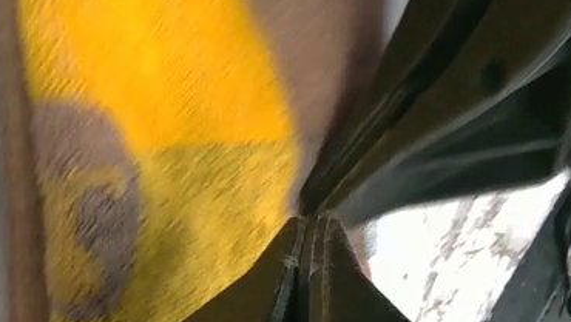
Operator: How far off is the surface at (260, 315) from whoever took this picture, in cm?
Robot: Approx. 9.0 cm.
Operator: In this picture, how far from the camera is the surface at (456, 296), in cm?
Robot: Approx. 33.6 cm.
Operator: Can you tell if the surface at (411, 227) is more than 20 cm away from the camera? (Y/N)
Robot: Y.
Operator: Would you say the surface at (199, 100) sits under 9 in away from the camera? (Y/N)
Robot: Y.
